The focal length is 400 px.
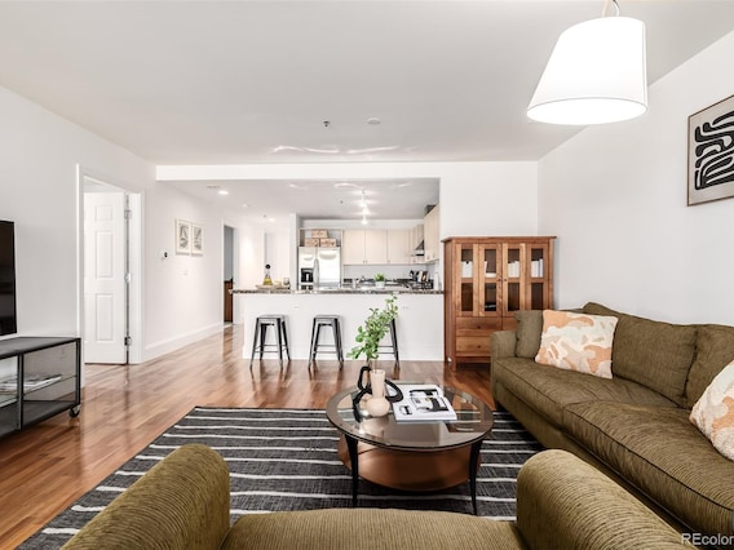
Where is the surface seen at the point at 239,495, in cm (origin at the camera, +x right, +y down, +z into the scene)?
(-66, 114, 204)

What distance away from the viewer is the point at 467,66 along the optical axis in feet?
9.30

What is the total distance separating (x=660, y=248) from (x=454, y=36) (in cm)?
214

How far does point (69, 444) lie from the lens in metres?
2.64

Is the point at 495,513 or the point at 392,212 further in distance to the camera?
the point at 392,212

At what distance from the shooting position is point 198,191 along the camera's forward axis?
6155mm

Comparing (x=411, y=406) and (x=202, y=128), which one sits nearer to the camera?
(x=411, y=406)

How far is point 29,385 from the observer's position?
2767 millimetres

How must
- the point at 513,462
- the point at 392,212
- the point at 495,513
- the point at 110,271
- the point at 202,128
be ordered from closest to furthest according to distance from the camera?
the point at 495,513 → the point at 513,462 → the point at 202,128 → the point at 110,271 → the point at 392,212

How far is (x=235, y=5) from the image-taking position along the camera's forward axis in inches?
83.9

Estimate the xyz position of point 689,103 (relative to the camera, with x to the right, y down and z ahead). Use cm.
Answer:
(214, -114, 276)

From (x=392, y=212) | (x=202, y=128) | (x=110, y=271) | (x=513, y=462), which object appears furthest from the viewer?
(x=392, y=212)

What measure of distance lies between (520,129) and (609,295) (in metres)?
1.81

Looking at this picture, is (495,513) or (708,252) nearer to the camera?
(495,513)

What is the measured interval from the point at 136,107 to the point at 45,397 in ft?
8.19

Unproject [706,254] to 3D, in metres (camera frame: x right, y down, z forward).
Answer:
(2.15, -0.13, 2.64)

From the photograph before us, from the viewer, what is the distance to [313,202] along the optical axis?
705 cm

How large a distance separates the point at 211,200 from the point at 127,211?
6.79ft

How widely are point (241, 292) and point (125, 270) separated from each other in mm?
1415

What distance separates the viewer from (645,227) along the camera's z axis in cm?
320

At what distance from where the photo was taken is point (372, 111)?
11.7 feet

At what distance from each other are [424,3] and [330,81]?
3.35 feet

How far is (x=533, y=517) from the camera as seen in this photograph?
1.09 metres
